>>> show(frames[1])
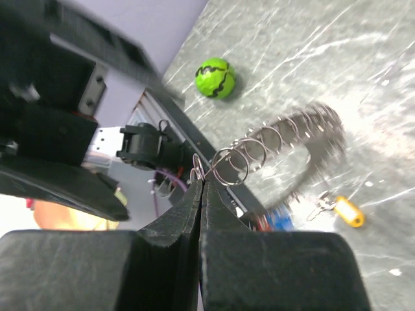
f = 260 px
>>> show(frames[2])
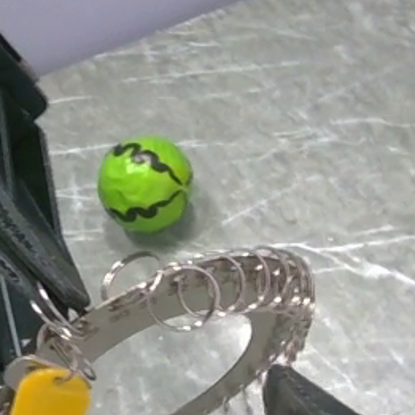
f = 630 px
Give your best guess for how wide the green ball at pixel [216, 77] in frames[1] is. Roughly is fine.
~8 cm
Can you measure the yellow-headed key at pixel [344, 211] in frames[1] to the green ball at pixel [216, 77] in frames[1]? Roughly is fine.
~32 cm
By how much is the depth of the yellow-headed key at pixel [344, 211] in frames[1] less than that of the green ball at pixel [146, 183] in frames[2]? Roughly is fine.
16 cm
